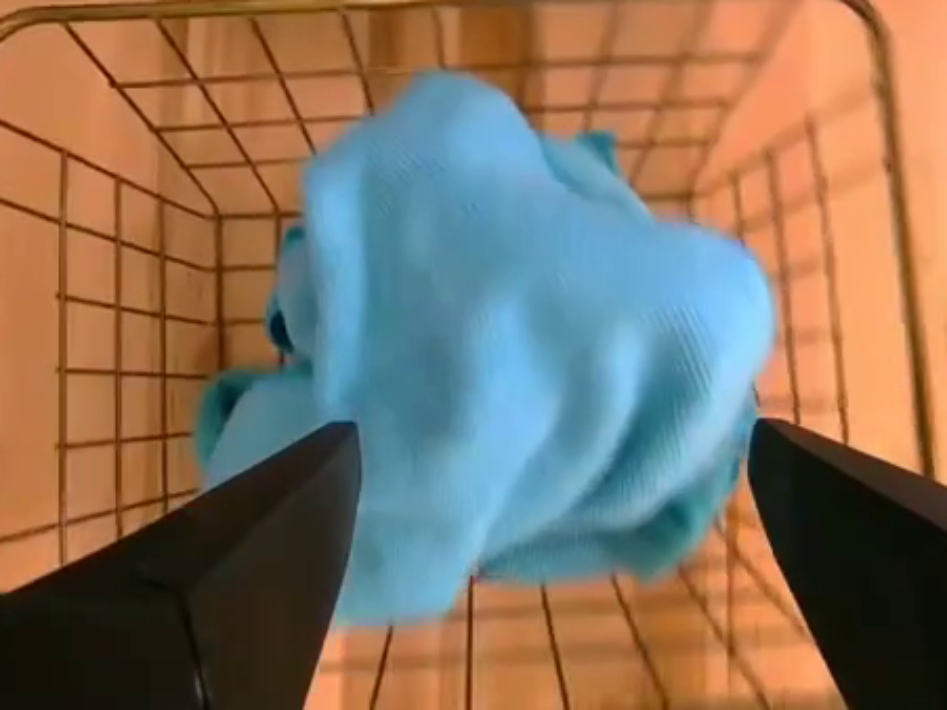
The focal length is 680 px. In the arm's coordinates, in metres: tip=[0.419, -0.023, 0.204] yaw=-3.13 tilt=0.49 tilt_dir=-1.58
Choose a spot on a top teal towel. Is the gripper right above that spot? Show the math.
Top teal towel: at (519, 332)
Going straight down, the gripper lands at: (540, 438)
Error right in the picture: about -0.006 m
Error up in the picture: about 0.025 m
Picture right, in the arm's axes = (cos(yaw), sin(yaw)) = (cos(-3.13), sin(-3.13)) = (-1.000, -0.012)
Picture up, in the arm's axes = (-sin(yaw), cos(yaw)) = (0.012, -1.000)
Move = error right * picture right + error up * picture up = -0.006 * (-1.000, -0.012) + 0.025 * (0.012, -1.000) = (0.006, -0.025) m
New position = tip + move = (0.419, -0.023) + (0.006, -0.025) = (0.425, -0.048) m
Length of the move = sqrt(0.006^2 + (-0.025)^2) = 0.026 m
Lined up (within 0.02 m)? 0.026 >= 0.02, so no
